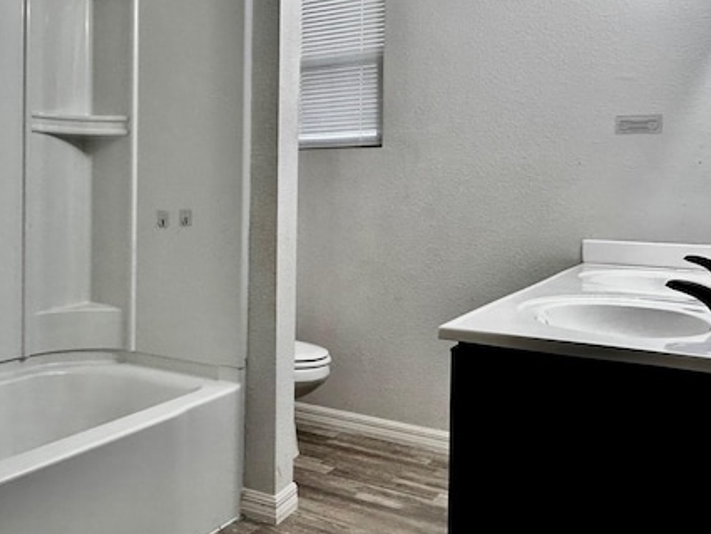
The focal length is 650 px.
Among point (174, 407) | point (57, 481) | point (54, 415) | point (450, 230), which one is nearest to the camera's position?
point (57, 481)

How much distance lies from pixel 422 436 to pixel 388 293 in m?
0.62

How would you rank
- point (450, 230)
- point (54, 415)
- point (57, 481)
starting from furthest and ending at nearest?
point (450, 230), point (54, 415), point (57, 481)

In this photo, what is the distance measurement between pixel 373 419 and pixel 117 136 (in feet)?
5.39

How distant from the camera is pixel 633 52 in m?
2.44

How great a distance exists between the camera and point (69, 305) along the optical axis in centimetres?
240

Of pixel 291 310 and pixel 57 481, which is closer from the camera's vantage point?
pixel 57 481

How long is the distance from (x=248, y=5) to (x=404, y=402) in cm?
177

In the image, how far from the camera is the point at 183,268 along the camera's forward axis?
2.27 m

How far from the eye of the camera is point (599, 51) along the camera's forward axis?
8.17ft

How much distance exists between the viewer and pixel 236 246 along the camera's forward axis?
7.06 ft

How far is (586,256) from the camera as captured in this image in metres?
2.50

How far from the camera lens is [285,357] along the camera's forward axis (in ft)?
7.19

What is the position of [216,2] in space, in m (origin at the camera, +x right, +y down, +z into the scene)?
(-0.47, -0.90, 2.13)

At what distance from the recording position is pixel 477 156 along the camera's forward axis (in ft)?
8.93

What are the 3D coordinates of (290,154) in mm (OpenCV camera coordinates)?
(-217, -372, 2139)

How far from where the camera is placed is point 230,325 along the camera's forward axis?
7.14 feet

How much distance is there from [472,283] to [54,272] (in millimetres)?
1656

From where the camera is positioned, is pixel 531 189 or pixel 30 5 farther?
pixel 531 189

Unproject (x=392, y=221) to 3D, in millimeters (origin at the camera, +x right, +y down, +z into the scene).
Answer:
(157, -202, 2903)

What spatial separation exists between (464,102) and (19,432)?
82.5 inches

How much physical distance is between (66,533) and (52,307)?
103cm

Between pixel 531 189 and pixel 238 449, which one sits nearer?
pixel 238 449
